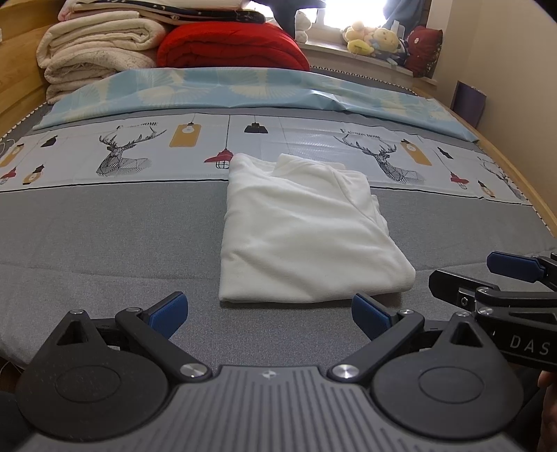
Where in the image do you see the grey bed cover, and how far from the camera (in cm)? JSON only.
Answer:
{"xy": [104, 236], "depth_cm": 33.9}

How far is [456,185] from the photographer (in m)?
0.567

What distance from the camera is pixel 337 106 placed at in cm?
77.2

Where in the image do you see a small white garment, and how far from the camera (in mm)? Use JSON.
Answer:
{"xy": [305, 229], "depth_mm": 321}

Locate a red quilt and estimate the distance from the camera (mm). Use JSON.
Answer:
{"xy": [229, 46], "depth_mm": 740}

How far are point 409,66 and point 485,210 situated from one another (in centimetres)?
131.8

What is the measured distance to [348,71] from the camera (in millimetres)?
1294

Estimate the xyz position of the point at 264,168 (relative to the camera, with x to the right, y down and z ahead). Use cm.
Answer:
(-1.5, -11.6, 45.7)

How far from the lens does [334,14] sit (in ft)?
5.369

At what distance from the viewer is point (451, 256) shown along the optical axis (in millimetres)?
384

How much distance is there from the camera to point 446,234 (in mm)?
423

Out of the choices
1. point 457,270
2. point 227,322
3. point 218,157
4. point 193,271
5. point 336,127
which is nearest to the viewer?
point 227,322

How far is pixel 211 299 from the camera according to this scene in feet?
0.969

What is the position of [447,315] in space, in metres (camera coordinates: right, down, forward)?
(0.252, 0.118, 0.299)

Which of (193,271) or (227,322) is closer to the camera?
(227,322)

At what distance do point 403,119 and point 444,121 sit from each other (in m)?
0.312

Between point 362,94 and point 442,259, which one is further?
point 362,94

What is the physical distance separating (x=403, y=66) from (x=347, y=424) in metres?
1.897

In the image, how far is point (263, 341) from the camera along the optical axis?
26.6 centimetres

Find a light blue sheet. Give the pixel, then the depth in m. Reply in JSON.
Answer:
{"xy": [244, 86], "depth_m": 0.784}

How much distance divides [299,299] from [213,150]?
38.0 cm
